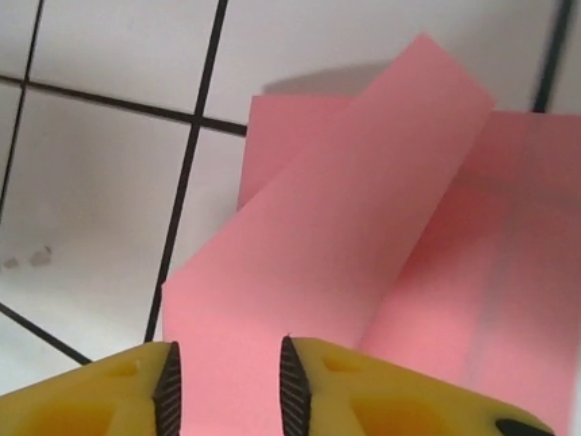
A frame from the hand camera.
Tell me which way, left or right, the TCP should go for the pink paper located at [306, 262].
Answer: right
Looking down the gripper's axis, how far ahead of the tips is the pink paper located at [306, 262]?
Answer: 0.056 metres
